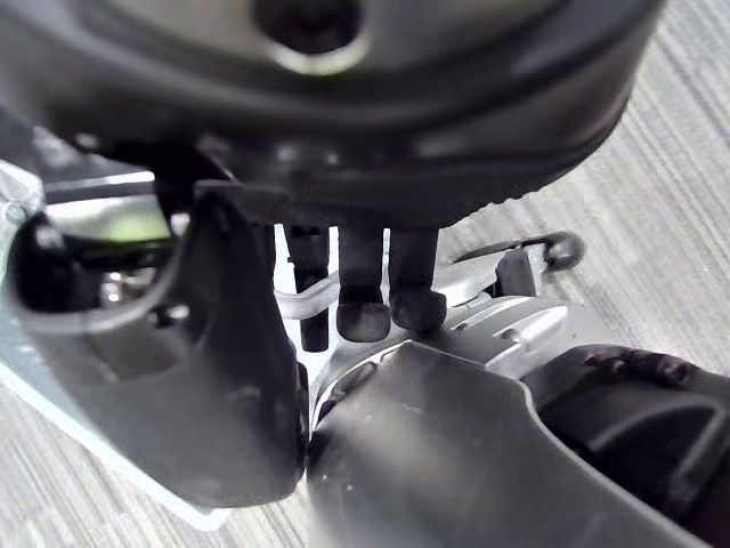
The range from the camera to pixel 469,235 is 615 millimetres.
From the viewpoint of this photo, pixel 54,73 is 39 millimetres away.
Pixel 529,130 lies at roughly 53 millimetres from the camera.
In camera coordinates, pixel 224,279 has a depth of 56 millimetres.
Pixel 635,223 has a depth from the camera of 558 millimetres.
The Euclidean distance from pixel 635,223 to pixel 216,421 measures 684 millimetres.
